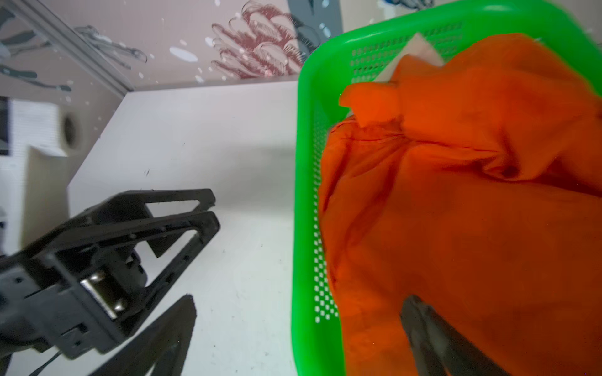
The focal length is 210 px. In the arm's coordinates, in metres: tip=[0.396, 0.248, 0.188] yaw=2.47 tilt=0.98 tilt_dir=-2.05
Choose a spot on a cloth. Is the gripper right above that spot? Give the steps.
Cloth: pixel (461, 204)
Going straight down, the gripper lands at: (326, 304)
Error right in the picture: about 0.114 m
Error up in the picture: about 0.066 m
Picture right, in the arm's axes = (cos(yaw), sin(yaw)) = (cos(2.47), sin(2.47)) = (-0.783, 0.622)
Picture up, in the arm's axes = (-sin(yaw), cos(yaw)) = (-0.622, -0.783)
Move = error right * picture right + error up * picture up = 0.114 * (-0.783, 0.622) + 0.066 * (-0.622, -0.783) = (-0.130, 0.019) m
Goal = tip + move = (0.396, 0.248) + (-0.130, 0.019) = (0.266, 0.267) m
Length of the move = sqrt((-0.130)^2 + 0.019^2) = 0.131 m
Lined up (within 0.02 m)? 0.131 >= 0.02, so no
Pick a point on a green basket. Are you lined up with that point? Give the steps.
Green basket: pixel (352, 58)
Going straight down, the gripper lands at: (326, 304)
Error right in the picture: about 0.052 m
Error up in the picture: about 0.269 m
Picture right, in the arm's axes = (cos(yaw), sin(yaw)) = (cos(2.47), sin(2.47)) = (-0.783, 0.622)
Picture up, in the arm's axes = (-sin(yaw), cos(yaw)) = (-0.622, -0.783)
Move = error right * picture right + error up * picture up = 0.052 * (-0.783, 0.622) + 0.269 * (-0.622, -0.783) = (-0.208, -0.178) m
Goal = tip + move = (0.396, 0.248) + (-0.208, -0.178) = (0.188, 0.070) m
Length of the move = sqrt((-0.208)^2 + (-0.178)^2) = 0.274 m
Lined up (within 0.02 m)? 0.274 >= 0.02, so no
